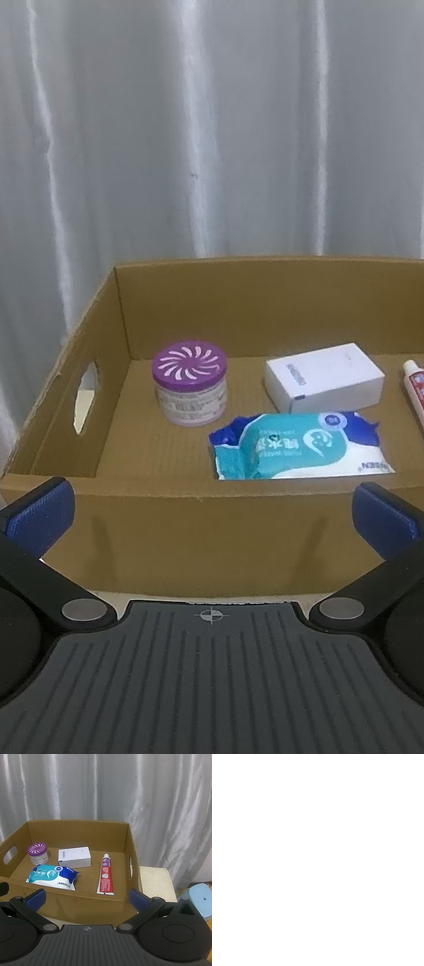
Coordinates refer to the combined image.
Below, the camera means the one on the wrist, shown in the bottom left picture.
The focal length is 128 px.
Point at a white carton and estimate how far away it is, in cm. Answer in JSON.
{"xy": [74, 856], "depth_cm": 36.0}
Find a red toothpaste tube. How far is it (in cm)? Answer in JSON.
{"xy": [106, 875], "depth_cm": 32.4}
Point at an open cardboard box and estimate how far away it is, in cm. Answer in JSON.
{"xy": [71, 907], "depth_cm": 19.4}
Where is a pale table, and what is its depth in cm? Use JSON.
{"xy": [156, 879], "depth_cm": 34.0}
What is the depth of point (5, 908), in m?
0.069
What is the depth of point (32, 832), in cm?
40.4
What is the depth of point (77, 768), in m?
0.407
